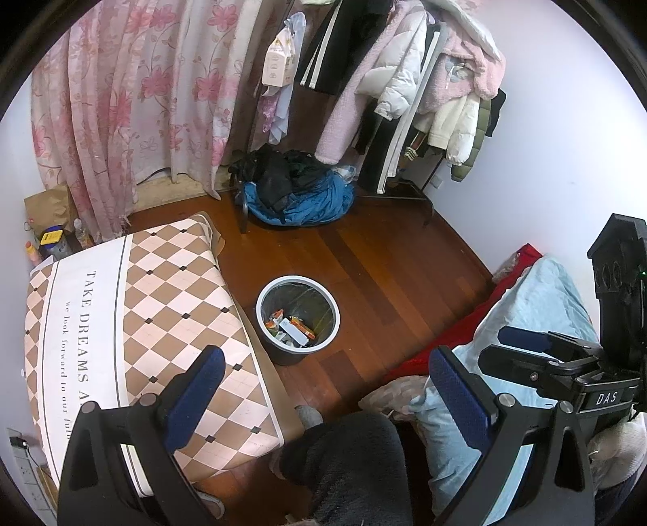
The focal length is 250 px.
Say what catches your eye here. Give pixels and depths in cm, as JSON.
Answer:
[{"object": "brown-and-cream checked cloth", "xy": [161, 307], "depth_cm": 41.2}]

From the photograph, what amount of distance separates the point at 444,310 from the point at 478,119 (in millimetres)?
1080

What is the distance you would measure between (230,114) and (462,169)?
125.4 cm

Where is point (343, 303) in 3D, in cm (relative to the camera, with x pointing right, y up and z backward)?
(8.1, -12.7, -110.0)

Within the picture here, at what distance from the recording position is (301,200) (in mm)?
1141

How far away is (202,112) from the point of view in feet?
2.989

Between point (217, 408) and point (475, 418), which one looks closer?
point (475, 418)

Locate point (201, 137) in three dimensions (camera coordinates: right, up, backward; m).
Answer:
(-0.642, 0.707, -1.026)

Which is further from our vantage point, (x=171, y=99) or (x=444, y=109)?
(x=444, y=109)

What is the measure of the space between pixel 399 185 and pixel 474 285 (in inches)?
39.67

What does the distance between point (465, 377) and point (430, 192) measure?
6.653 ft

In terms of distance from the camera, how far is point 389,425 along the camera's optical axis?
0.350 metres

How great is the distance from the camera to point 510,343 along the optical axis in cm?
18.3

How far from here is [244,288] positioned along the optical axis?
3.256 ft

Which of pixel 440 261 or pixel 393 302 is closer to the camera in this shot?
pixel 393 302

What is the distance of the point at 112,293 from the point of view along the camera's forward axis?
380 mm

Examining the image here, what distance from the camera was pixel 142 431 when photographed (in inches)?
1.91

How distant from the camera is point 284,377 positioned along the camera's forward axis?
0.825 meters
